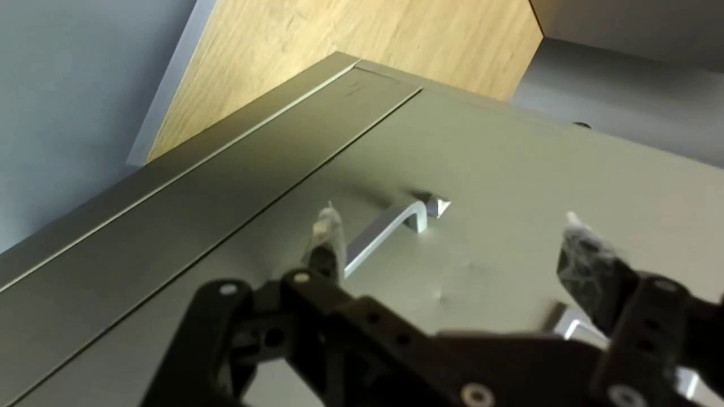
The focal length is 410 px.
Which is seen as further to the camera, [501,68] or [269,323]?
[501,68]

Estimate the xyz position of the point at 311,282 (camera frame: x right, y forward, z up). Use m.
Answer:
(-0.015, 0.113, -0.021)

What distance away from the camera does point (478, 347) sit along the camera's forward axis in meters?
0.092

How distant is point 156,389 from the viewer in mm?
77

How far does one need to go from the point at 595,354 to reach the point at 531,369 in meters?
0.016

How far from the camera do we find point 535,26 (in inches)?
30.73

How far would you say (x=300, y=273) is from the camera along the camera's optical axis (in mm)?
116

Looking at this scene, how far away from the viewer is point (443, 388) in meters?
0.070

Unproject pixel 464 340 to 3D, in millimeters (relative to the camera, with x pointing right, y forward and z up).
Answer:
(22, 95, -31)

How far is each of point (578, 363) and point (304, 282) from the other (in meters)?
0.068

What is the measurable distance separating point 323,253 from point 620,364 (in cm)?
8.3

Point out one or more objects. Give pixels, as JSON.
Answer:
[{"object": "handle", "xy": [384, 232]}]

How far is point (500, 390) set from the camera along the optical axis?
0.070 metres

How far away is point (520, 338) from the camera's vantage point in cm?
9.6

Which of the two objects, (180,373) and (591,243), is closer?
(180,373)

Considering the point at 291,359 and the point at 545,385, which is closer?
the point at 545,385

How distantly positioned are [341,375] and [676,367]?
6.8cm

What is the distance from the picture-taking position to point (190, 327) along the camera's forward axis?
9.4 cm
